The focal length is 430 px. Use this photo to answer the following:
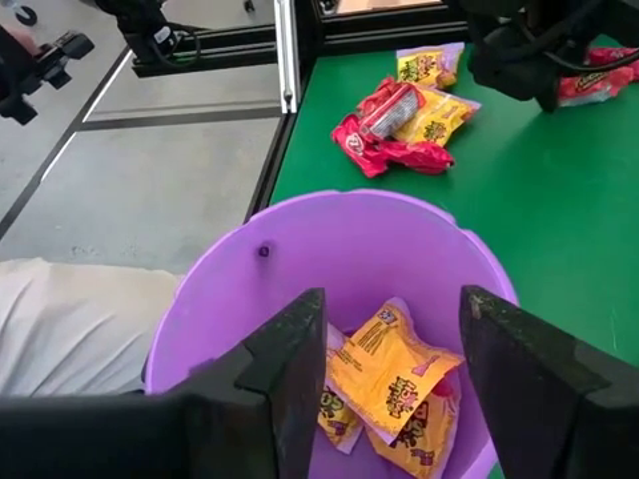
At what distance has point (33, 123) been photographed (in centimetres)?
221.1

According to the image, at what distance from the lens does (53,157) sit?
1993 mm

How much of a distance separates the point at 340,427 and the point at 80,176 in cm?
190.9

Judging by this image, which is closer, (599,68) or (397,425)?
(397,425)

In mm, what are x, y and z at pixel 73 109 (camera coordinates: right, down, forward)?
(-1202, -638, 2196)

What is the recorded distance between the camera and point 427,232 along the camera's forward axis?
23.3 cm

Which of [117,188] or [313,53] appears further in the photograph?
[117,188]

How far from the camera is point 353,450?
28.4 cm

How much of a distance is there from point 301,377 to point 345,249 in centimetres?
20.1

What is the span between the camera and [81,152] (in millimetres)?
1962

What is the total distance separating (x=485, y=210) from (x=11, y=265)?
0.656 metres

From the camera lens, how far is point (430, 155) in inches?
15.35

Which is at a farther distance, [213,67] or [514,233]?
[213,67]

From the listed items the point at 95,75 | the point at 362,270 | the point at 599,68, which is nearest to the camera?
the point at 362,270

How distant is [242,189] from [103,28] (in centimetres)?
185.0

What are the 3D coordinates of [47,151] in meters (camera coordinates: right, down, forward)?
(-1.231, -0.402, 2.038)

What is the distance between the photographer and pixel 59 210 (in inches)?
69.38

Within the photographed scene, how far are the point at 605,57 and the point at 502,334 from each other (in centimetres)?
45.7

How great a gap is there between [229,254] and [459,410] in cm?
17.0

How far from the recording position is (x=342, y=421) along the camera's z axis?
28.3 cm

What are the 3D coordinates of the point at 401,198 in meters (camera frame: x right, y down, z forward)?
(0.045, -0.022, 0.231)

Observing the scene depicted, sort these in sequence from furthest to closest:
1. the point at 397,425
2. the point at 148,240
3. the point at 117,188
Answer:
the point at 117,188 > the point at 148,240 > the point at 397,425

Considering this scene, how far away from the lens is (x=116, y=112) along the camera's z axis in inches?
82.07
